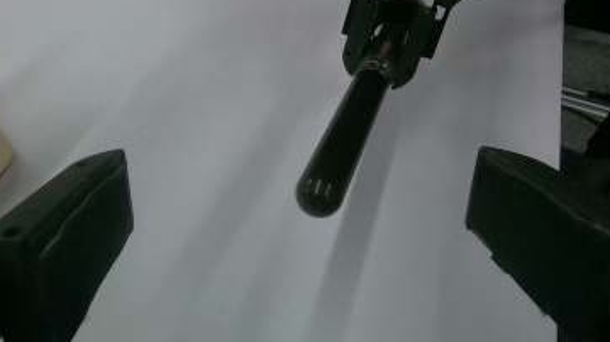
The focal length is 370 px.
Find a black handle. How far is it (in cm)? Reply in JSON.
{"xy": [324, 183], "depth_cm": 12.0}
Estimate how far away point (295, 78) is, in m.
0.27
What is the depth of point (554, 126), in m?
0.25
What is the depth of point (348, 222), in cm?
20.7
